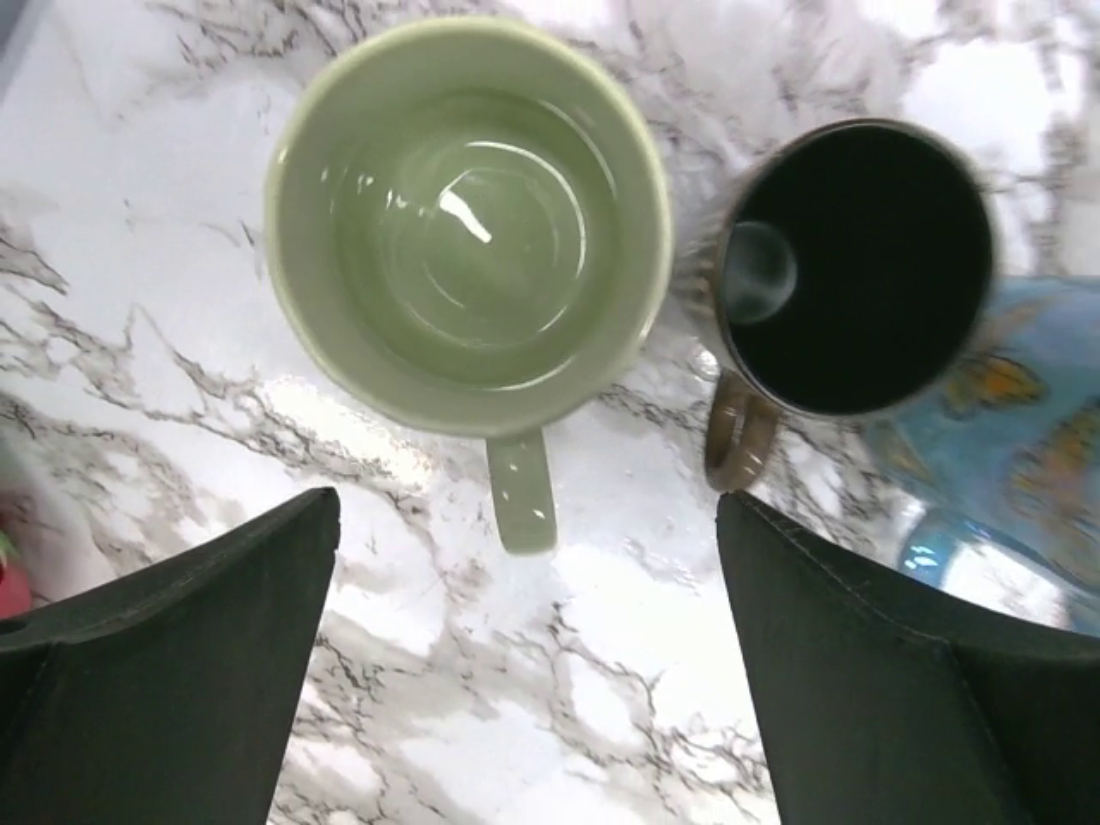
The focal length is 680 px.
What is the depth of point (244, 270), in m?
0.225
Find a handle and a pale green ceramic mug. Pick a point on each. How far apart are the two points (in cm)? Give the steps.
Handle: at (525, 516), depth ≈ 25.0 cm
Pale green ceramic mug: at (471, 222), depth ≈ 22.0 cm
Offset across the image ≈ 10.2 cm
Depth offset = 25.0 - 22.0 = 3.0 cm
Total distance = sqrt(offset across the image^2 + depth offset^2) = sqrt(10.2^2 + 3.0^2) = 10.6 cm
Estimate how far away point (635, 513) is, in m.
0.254
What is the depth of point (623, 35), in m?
0.215
